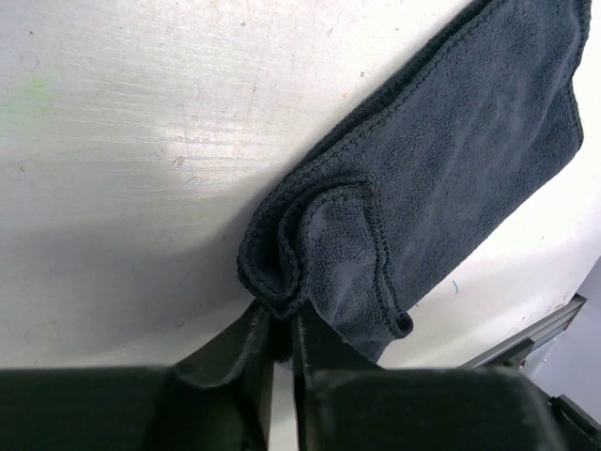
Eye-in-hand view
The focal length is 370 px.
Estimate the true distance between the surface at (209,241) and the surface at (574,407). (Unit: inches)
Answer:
19
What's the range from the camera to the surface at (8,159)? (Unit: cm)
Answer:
9
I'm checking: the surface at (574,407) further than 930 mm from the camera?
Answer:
No
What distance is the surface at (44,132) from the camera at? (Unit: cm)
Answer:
9
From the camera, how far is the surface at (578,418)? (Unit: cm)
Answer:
40
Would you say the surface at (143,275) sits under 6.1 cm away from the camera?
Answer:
No
